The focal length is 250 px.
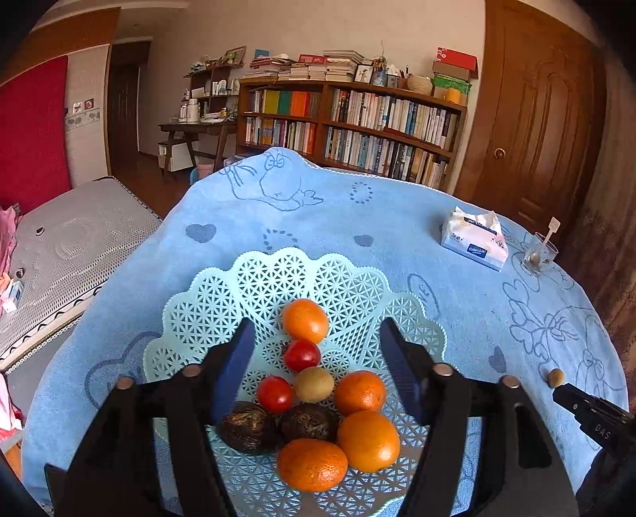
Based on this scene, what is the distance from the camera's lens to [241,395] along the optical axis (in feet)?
0.522

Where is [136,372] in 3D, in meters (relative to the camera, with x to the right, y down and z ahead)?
(-0.125, 0.078, 0.123)

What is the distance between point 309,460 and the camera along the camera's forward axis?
9.3 centimetres

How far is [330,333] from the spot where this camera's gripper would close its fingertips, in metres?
0.098

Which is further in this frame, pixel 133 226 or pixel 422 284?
pixel 133 226

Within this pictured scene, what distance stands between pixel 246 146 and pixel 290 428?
2.078 metres

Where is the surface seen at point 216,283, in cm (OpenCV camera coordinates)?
(-8.1, 1.9, 18.8)

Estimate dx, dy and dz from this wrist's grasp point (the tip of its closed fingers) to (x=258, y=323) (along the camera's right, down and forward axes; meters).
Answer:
(-0.051, 0.021, 0.078)

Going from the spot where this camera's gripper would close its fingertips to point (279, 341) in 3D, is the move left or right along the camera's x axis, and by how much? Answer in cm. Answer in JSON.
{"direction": "left", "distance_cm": 3.2}

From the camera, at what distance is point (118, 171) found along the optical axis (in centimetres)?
283.1

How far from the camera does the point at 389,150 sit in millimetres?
1259

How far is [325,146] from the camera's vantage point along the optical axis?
1476 mm

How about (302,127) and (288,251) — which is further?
(302,127)

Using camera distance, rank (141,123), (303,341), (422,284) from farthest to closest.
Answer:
1. (141,123)
2. (422,284)
3. (303,341)

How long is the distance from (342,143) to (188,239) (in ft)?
4.599

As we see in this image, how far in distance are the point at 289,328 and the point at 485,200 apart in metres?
1.482

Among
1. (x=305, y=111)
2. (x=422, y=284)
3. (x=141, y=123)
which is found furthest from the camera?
(x=141, y=123)

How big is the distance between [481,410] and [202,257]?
0.787ft

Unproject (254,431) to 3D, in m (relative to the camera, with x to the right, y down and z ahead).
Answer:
(-0.036, 0.102, 0.117)

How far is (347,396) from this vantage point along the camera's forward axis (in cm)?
14.6

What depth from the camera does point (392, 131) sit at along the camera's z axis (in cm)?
119.2

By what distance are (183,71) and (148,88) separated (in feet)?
5.633

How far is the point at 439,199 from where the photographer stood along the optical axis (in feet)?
1.651

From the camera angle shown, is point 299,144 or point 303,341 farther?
point 299,144

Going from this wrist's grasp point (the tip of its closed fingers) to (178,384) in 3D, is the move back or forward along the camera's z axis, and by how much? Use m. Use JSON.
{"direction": "back", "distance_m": 0.068}

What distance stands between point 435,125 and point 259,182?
3.775 feet

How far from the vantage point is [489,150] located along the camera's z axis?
1.041 meters
